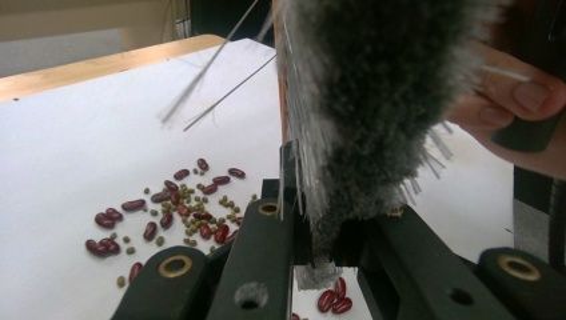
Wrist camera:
**Question:** Which one is less deep in the scene, the beans at <166, 220> or the spot at <410, 70>?
**Answer:** The spot at <410, 70>

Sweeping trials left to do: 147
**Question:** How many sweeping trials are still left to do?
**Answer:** There are 147 sweeping trials left to do.

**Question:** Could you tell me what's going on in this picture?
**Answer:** A black gripper with a grey bristly brush between its jaws is over a white surface scattered with dark red and small green beans, with part of someone's hand at the right.

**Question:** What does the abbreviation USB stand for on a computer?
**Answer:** Universal Serial Bus

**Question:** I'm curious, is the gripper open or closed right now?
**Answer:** It looks closed around the bristly brush between its jaws.

**Question:** Estimate the distance between the camera and the spot at <84, 108>.
**Answer:** Approx. 12.7 in

**Question:** is the spot at <144, 18> nearer to camera compared to the spot at <546, 67>
(Y/N)
**Answer:** N

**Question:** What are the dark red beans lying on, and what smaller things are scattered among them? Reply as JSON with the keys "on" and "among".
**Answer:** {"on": "a white surface", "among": "small green beans"}

**Question:** How far does the spot at <196, 144> lie from the point of view of this shot?
**Answer:** Approx. 12.0 in

